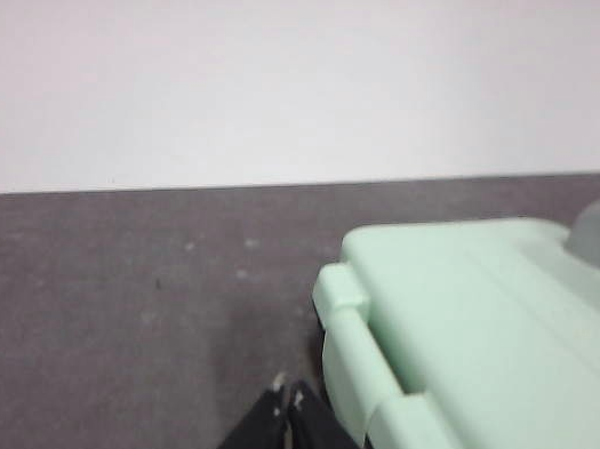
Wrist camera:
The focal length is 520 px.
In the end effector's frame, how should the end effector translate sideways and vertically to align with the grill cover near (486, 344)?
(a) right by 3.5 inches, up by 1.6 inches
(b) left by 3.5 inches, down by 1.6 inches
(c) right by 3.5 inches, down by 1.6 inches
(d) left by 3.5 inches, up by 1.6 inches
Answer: c
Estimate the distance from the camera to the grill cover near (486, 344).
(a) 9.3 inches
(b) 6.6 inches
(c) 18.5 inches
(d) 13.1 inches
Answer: a
